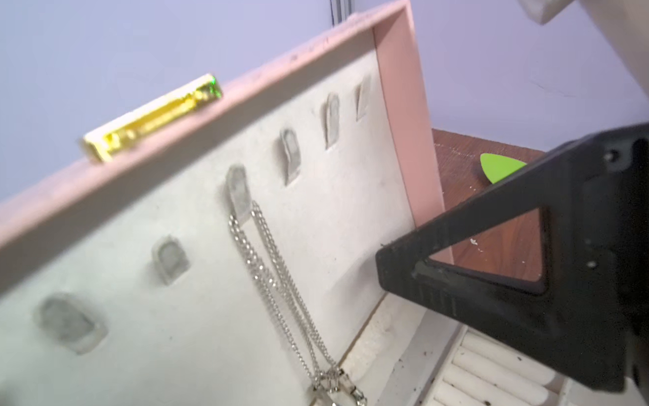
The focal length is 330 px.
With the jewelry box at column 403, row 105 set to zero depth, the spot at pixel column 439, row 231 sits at -4.2 centimetres.
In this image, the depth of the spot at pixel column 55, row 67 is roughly 38.5 centimetres.
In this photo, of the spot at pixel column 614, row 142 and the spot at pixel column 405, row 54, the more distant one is the spot at pixel column 405, row 54.
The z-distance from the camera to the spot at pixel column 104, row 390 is 8.3 centimetres.
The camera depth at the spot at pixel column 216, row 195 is 10.4 centimetres.
